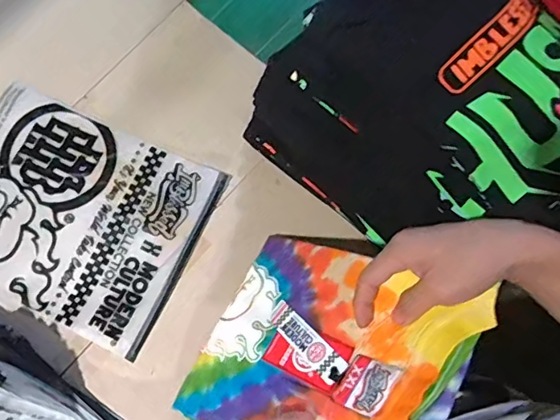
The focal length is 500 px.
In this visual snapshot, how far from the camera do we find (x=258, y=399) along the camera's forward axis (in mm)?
448

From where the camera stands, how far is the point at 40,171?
24.14 inches

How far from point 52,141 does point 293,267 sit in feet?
1.144

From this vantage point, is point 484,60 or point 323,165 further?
point 323,165

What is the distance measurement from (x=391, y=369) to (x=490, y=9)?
1.056 ft

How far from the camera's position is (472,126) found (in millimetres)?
440

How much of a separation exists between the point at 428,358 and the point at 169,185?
1.200 feet

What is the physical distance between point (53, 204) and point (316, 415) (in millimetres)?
403

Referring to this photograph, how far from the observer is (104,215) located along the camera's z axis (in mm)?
601

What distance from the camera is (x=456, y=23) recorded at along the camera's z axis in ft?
1.495

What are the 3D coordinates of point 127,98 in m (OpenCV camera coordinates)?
(-0.198, -0.143, 0.653)

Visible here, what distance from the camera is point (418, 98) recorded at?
0.448 meters

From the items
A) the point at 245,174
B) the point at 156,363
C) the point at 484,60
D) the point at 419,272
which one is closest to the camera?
the point at 419,272

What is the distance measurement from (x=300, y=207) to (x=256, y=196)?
5.6 centimetres

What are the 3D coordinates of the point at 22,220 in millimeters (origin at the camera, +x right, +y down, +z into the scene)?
(-313, 13, 591)

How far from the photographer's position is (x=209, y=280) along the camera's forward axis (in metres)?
0.586

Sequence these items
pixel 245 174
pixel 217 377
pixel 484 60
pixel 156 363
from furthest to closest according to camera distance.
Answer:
1. pixel 245 174
2. pixel 156 363
3. pixel 217 377
4. pixel 484 60

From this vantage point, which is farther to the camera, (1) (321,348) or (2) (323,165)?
(2) (323,165)

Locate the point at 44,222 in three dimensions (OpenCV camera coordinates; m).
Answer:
(-0.286, 0.015, 0.592)

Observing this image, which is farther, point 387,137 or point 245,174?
point 245,174

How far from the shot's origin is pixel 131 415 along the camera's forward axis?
21.14 inches

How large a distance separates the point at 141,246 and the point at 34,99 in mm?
242

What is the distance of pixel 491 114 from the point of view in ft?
1.460
